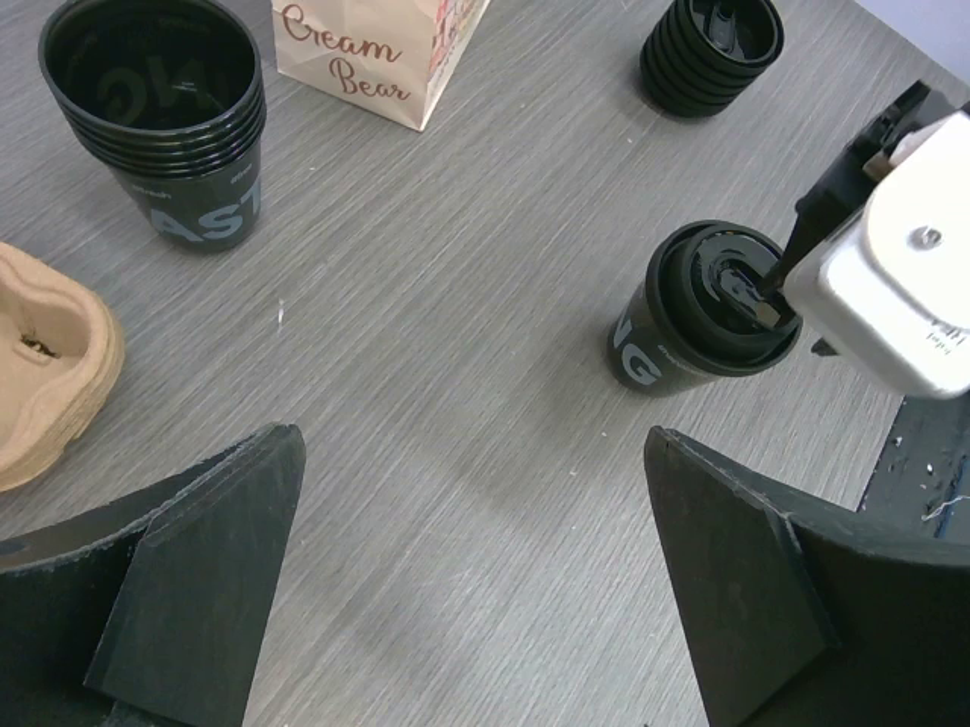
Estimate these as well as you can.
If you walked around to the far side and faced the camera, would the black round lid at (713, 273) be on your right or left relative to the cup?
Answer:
Left
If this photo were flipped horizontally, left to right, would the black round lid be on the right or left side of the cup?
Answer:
Left
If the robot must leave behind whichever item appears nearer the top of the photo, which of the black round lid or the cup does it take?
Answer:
The black round lid
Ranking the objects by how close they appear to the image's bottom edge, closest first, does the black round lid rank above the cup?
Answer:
Yes
